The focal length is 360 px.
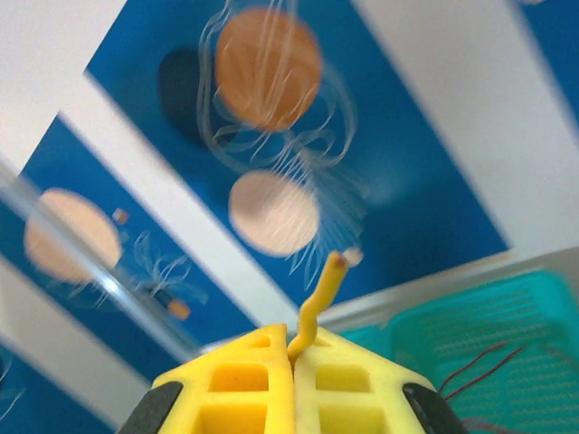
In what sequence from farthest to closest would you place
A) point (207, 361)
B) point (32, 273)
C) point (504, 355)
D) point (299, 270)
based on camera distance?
1. point (32, 273)
2. point (299, 270)
3. point (504, 355)
4. point (207, 361)

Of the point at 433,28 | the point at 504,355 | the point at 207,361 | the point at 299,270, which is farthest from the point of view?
the point at 299,270

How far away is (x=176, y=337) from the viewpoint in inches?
37.20

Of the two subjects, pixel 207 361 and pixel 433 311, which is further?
pixel 433 311

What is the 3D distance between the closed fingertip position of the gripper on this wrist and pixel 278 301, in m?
0.677

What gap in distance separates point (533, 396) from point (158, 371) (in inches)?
31.57

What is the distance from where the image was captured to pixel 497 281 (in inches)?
20.26

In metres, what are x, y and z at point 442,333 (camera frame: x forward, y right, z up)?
(0.569, 0.250, -0.187)

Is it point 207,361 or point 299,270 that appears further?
point 299,270

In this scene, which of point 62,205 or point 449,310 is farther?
point 62,205

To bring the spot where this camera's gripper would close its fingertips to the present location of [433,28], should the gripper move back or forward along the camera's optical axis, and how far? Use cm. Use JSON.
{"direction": "forward", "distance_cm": 30.9}

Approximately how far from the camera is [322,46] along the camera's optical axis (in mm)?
453

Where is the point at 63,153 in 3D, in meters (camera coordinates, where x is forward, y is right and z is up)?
(0.725, -0.461, 0.131)

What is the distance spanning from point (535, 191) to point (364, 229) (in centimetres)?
24.0

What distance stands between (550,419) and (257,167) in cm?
52.0

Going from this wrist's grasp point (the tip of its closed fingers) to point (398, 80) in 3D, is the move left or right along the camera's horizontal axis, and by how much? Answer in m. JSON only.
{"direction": "right", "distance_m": 0.138}

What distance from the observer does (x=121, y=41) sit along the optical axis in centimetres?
54.3

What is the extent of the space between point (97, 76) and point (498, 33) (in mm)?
591

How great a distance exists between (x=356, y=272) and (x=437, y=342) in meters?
0.172

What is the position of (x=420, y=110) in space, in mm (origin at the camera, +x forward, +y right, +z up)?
(456, 171, 137)

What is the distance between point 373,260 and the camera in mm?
612

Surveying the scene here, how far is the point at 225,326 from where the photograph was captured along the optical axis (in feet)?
2.856

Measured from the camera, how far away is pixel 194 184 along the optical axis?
2.146 ft

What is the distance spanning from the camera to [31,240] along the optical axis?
81.3cm

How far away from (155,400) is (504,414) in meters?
0.564

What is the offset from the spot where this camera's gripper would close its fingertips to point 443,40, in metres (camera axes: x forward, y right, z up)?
(0.312, 0.178, 0.237)

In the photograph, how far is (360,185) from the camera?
1.782 ft
